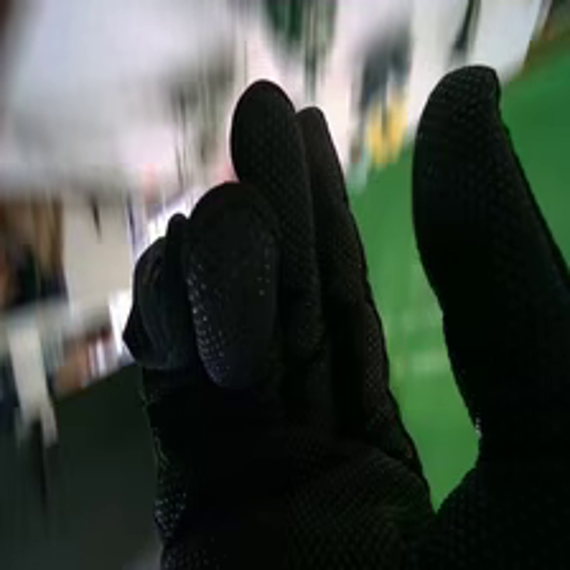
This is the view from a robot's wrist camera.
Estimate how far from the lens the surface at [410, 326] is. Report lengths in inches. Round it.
Roughly 53 in.
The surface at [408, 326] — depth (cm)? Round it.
Maybe 135 cm.
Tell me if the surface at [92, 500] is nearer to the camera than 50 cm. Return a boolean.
False
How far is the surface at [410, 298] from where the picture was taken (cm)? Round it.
It's 133 cm away.
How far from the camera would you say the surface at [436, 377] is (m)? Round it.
The surface at [436, 377] sits about 1.31 m away.
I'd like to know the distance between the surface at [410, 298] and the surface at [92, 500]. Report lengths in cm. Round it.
Estimated: 127 cm.
